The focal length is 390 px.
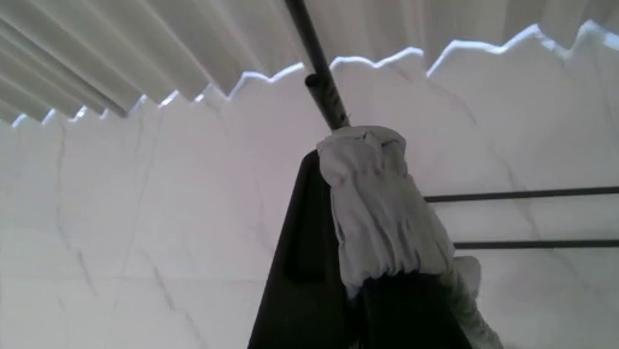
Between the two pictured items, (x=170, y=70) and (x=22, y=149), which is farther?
(x=22, y=149)

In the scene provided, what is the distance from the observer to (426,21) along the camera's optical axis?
1221 millimetres

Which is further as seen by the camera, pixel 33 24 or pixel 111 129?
pixel 111 129

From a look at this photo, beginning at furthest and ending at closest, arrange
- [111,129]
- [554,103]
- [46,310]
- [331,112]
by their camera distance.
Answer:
[111,129]
[46,310]
[554,103]
[331,112]

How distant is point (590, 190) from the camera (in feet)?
3.55

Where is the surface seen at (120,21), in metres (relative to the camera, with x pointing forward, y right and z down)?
(1.292, -0.640, -0.518)

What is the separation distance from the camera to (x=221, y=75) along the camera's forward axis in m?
1.55

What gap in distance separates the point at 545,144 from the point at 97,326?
5.212 ft

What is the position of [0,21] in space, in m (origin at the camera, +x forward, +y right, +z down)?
(1.295, -1.058, -0.525)

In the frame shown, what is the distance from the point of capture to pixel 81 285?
57.11 inches

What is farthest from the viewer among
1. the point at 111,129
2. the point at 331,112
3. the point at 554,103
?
the point at 111,129

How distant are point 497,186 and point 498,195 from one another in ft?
0.09

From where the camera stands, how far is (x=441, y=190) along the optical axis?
1.21 metres

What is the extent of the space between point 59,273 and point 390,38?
152.7 cm

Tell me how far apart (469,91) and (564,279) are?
63.0cm

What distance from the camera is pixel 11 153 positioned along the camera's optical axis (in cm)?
188.5

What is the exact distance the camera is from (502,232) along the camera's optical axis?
1114 millimetres

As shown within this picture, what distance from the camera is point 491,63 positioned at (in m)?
1.32

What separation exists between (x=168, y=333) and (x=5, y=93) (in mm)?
1342

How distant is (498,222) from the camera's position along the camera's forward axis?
1.13m

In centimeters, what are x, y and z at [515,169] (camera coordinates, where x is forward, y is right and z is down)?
(116.9, 60.9, -1.4)

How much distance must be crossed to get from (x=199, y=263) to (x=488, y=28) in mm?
1244

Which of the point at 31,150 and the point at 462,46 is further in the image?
the point at 31,150
